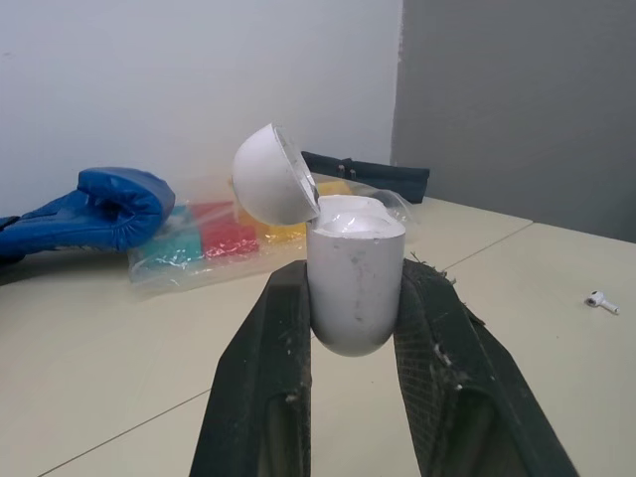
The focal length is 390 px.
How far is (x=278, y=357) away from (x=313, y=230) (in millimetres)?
27

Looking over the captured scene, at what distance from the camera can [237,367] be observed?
0.207ft

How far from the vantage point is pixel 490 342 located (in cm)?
6.5

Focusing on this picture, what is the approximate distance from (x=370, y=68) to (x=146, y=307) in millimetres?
724

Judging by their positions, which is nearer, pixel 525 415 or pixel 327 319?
pixel 525 415

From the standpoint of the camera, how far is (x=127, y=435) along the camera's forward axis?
22.9cm

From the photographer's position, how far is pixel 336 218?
80 millimetres

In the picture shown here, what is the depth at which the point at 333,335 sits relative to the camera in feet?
0.268

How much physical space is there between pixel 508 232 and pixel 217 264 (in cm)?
45.9

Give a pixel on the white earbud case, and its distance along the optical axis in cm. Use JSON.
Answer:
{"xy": [354, 289], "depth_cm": 7.7}

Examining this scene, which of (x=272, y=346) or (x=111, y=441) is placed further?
(x=111, y=441)

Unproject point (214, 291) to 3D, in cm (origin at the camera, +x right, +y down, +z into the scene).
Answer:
(-10.6, 5.4, 39.5)

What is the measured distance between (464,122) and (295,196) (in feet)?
2.772

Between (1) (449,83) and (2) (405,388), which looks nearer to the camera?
(2) (405,388)

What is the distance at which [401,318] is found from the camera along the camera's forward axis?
81 mm

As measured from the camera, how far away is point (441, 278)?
0.079m

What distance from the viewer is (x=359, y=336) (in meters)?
0.080

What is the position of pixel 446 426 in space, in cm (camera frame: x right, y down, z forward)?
(2.0, 3.0, 6.1)
